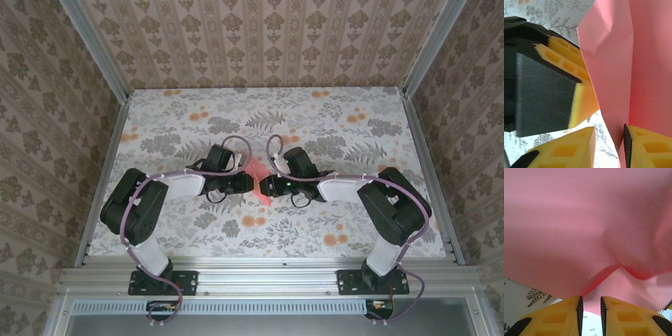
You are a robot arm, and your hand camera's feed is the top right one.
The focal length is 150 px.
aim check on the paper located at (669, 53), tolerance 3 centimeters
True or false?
False.
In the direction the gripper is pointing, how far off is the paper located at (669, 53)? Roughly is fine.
Around 2 inches.
